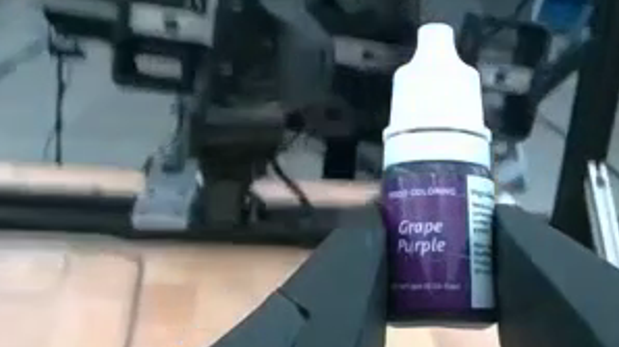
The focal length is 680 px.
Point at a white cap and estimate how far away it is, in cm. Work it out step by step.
Pixel: (437, 82)
Endpoints: (394, 87), (481, 81)
Apparent size = √((481 - 394)² + (87 - 81)²) = 87 px
Physical size ≈ 1.5 cm
Depth = focal length × physical size / apparent size = 680 × 1.5 / 87 = 11.7 cm
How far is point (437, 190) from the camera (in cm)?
9.8
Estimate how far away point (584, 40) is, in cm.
65.2
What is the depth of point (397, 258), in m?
0.10
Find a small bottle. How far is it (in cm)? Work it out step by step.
Pixel: (437, 188)
Endpoints: (385, 173), (489, 173)
Apparent size = 489 - 385 = 104 px
Physical size ≈ 1.6 cm
Depth = focal length × physical size / apparent size = 680 × 1.6 / 104 = 10.5 cm
